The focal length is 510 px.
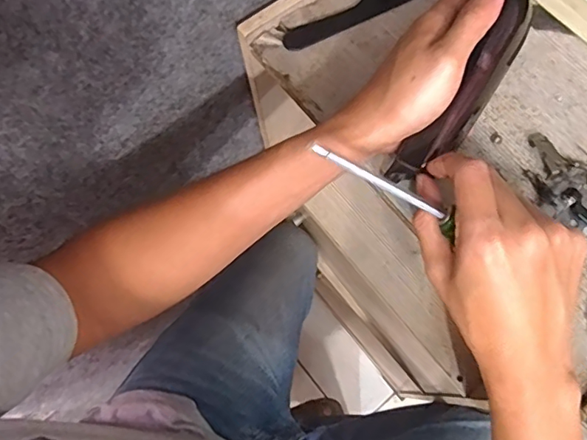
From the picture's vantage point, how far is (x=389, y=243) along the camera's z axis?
0.649 metres

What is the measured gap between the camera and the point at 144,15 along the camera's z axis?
369mm

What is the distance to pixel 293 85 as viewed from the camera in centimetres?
42.3

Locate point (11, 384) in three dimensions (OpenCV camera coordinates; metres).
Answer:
(-0.174, 0.102, 0.331)

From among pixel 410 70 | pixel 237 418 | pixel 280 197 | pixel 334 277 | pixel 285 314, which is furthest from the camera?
pixel 334 277

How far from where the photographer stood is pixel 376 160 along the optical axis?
39.4 cm

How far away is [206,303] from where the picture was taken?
0.693m

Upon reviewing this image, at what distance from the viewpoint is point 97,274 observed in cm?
38.9

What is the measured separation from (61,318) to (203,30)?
0.248 m

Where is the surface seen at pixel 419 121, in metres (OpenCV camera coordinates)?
(0.086, -0.067, 0.336)

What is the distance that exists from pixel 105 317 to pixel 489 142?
13.06 inches

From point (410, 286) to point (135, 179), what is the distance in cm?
35.0

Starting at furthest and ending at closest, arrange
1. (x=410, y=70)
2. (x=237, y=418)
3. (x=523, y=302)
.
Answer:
(x=237, y=418)
(x=410, y=70)
(x=523, y=302)

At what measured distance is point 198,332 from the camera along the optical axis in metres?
0.673

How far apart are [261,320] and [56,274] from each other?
356 mm

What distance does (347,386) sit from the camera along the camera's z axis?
3.794 ft

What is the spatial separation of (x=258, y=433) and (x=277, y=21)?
0.442 metres

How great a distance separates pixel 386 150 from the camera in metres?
0.374

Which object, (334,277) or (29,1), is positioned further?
(334,277)

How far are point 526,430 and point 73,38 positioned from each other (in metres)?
0.380

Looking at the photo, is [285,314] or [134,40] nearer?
[134,40]

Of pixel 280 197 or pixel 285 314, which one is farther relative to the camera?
pixel 285 314

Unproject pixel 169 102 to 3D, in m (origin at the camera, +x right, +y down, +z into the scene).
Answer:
(-0.111, -0.106, 0.465)
